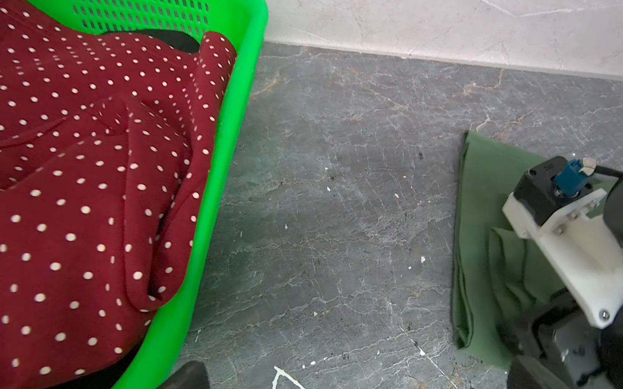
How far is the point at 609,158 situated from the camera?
0.37m

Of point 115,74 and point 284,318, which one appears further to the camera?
point 115,74

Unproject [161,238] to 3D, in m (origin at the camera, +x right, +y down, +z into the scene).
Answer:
(-0.073, 0.021, 0.169)

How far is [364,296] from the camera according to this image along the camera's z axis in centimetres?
26.4

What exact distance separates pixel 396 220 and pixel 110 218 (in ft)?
0.76

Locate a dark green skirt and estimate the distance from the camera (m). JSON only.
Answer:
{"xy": [475, 231], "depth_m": 0.297}

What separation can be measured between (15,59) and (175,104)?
0.12 meters

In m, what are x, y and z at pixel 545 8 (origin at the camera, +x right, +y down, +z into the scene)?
(0.344, -0.256, 0.416)

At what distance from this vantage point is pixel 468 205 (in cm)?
31.4

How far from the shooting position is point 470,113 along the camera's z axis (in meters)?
0.40

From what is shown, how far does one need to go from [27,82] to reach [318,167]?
23.1cm

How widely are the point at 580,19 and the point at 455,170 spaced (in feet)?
1.11

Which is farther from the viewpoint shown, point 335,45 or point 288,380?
point 335,45

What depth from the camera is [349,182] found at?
328mm

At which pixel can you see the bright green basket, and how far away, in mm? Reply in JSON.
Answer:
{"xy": [218, 182], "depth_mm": 198}

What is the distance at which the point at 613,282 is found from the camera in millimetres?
146

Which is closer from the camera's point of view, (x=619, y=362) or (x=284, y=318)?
(x=619, y=362)

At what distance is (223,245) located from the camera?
285 millimetres

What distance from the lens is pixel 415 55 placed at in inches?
18.76

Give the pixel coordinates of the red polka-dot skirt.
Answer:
(36,159)
